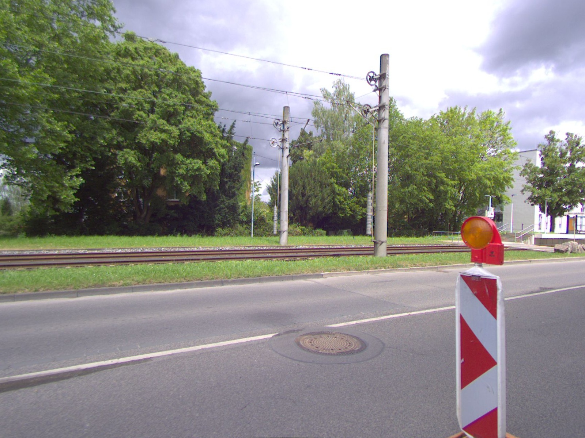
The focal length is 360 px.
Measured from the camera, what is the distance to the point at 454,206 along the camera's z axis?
47463 millimetres

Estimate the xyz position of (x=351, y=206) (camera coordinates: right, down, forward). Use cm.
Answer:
(644, -128, 3980)

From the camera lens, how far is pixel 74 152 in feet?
87.2

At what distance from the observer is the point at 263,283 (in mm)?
8744

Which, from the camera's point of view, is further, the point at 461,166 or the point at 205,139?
the point at 461,166

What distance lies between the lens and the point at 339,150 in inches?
1600

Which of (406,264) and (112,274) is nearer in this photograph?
(112,274)

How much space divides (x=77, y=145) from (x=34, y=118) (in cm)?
436

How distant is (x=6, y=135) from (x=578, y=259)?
28.4m

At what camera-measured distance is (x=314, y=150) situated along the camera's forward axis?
44.5 meters

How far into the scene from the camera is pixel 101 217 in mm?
30236

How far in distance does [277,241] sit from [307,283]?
13182 millimetres

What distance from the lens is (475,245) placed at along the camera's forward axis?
27.4m

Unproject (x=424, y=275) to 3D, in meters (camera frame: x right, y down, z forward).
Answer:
(3.87, 1.60, 10.60)

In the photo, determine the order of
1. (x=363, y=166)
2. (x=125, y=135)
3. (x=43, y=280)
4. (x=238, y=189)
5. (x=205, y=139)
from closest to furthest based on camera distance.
(x=43, y=280) < (x=125, y=135) < (x=205, y=139) < (x=238, y=189) < (x=363, y=166)

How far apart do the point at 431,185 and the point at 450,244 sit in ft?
64.3

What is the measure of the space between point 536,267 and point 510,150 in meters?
45.5

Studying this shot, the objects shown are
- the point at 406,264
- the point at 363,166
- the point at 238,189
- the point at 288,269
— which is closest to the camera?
the point at 288,269

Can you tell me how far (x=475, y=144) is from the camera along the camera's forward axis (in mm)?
48079

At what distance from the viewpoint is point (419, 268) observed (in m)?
12.2

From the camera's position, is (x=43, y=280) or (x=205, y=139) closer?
(x=43, y=280)

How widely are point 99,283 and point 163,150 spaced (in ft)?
63.1

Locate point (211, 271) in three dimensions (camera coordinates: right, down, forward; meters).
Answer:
(-1.99, 1.25, 8.85)
